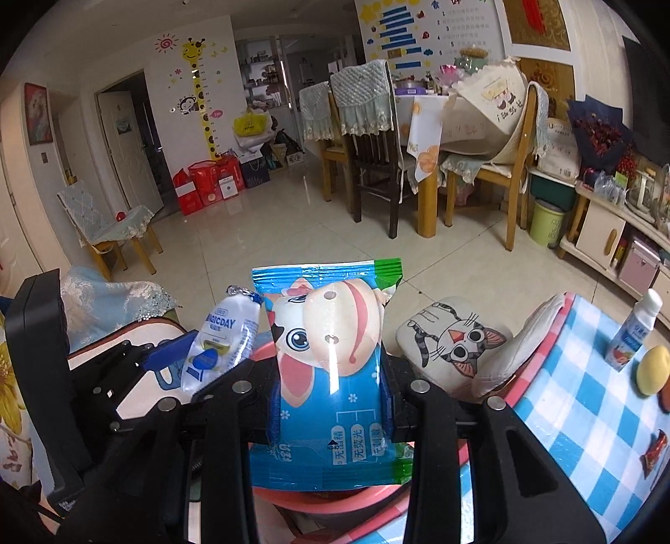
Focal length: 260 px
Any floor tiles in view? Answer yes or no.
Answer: Yes.
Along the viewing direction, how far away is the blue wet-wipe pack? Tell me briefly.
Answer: Maybe 0.09 m.
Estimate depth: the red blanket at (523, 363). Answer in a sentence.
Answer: I can't answer that: there isn't a red blanket in the photo.
